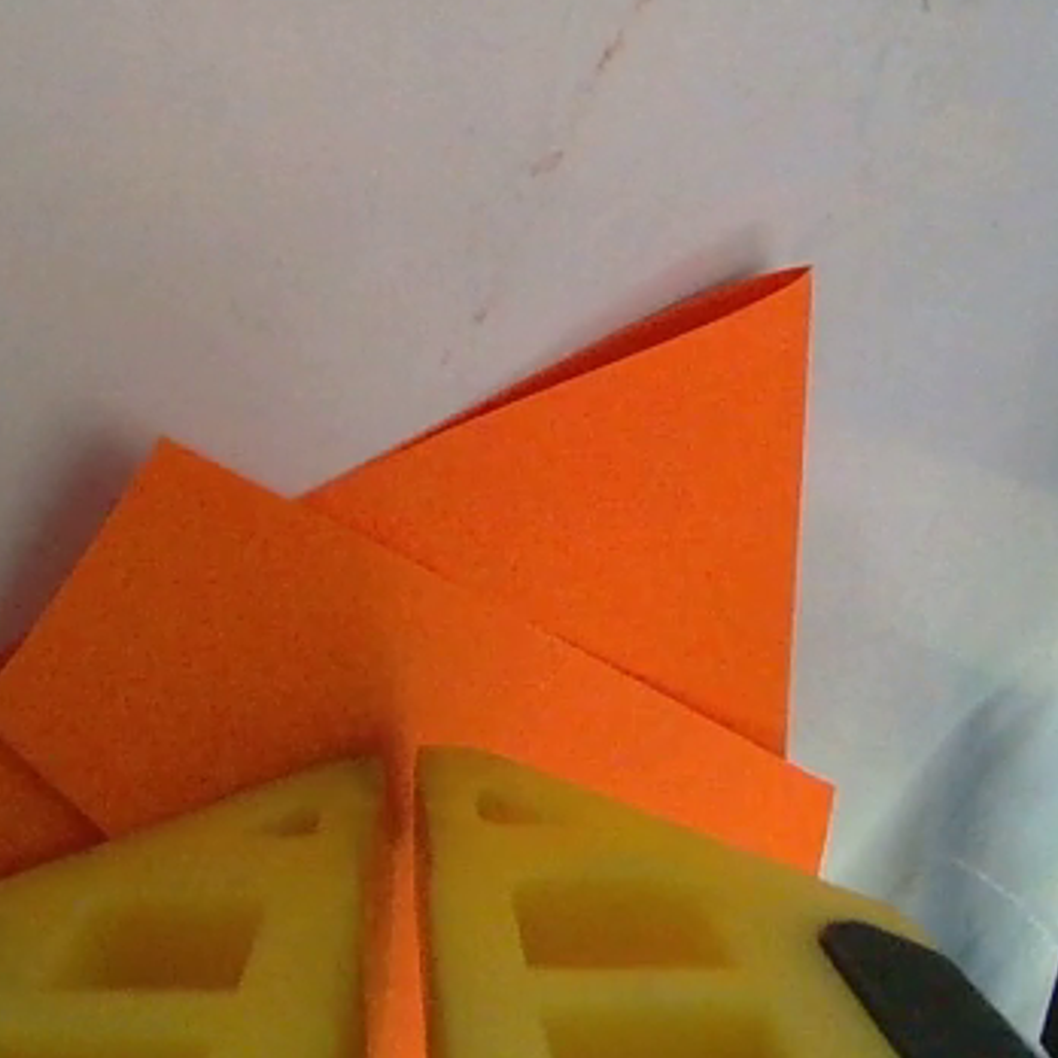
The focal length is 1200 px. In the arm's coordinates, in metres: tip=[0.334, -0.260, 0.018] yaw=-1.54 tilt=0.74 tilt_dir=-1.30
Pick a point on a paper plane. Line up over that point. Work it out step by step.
Paper plane: pixel (579, 518)
Going straight down, the gripper lands at: (380, 803)
Gap right in the image ≈ 0.022 m
Gap up in the image ≈ 0.019 m
Image right, in the arm's axes = (cos(yaw), sin(yaw)) = (cos(-1.54), sin(-1.54)) = (0.031, -1.000)
Image up, in the arm's axes = (-sin(yaw), cos(yaw)) = (1.000, 0.031)
Move = gap right · image right + gap up · image up = 0.022 · (0.031, -1.000) + 0.019 · (1.000, 0.031) = (0.020, -0.021) m
Target = tip + move = (0.334, -0.260) + (0.020, -0.021) = (0.354, -0.281) m
Distance to move = √(0.020² + (-0.021)²) = 0.029 m
Lined up before moving (within 0.02 m)? 0.029 ≥ 0.02, so no
